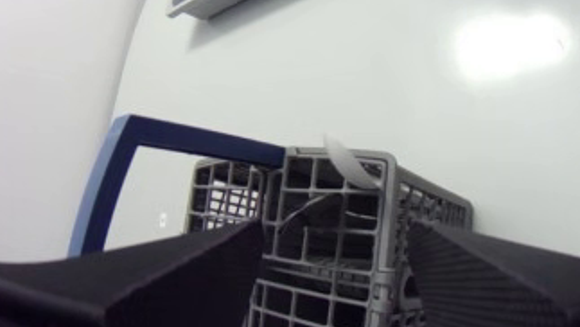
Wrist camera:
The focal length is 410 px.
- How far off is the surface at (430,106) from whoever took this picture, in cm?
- 29.1 cm
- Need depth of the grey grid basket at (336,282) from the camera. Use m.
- 0.174 m
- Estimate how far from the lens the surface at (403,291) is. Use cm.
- 17.3 cm
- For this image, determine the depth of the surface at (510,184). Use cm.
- 23.6 cm
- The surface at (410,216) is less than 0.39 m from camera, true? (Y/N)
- Y
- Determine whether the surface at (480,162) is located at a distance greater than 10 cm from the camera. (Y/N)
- Y
